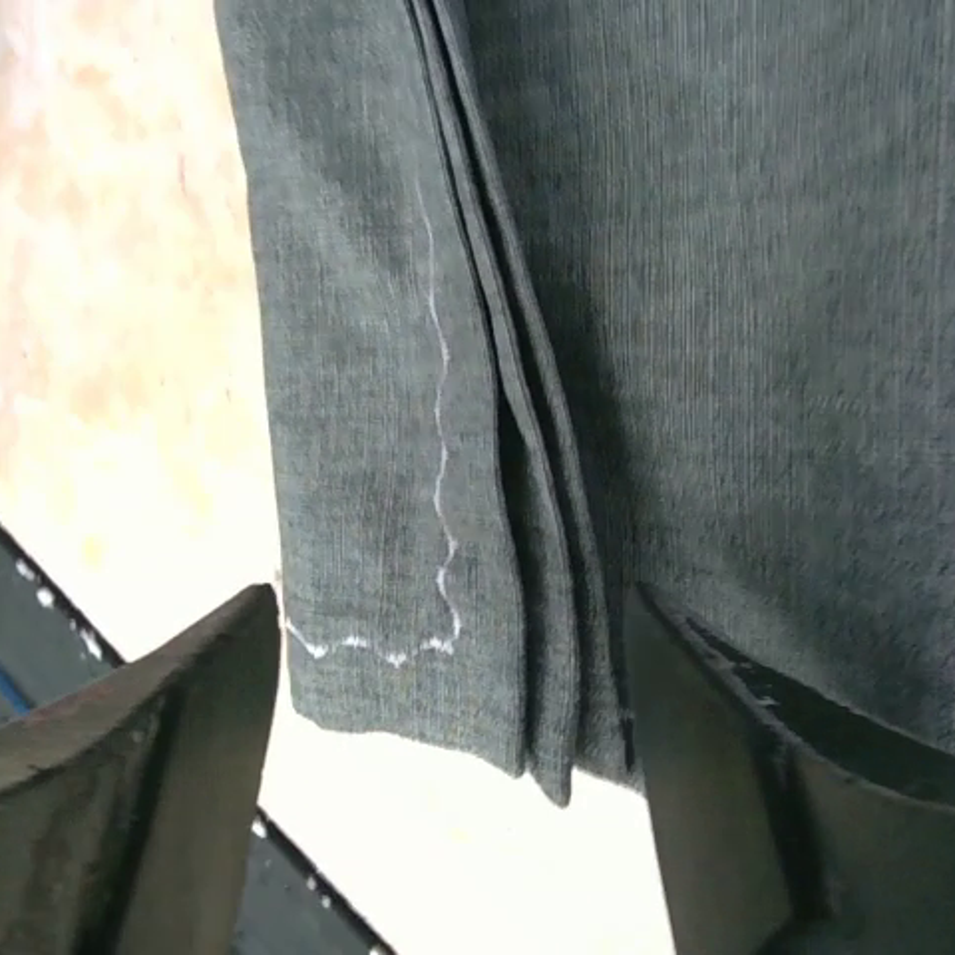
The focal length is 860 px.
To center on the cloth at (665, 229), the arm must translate right.
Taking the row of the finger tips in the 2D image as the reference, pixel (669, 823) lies below it.
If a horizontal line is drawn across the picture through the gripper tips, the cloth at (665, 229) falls above it.
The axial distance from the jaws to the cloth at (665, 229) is 0.050 m.
